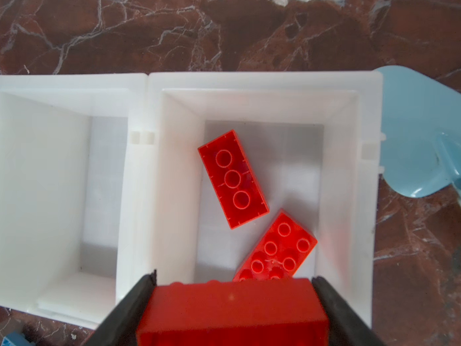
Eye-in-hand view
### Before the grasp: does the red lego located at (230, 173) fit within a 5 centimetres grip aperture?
yes

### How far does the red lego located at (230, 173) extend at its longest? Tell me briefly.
I make the red lego located at (230, 173) about 6.3 centimetres.

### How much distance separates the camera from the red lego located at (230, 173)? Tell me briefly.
The red lego located at (230, 173) sits about 17.1 centimetres away.

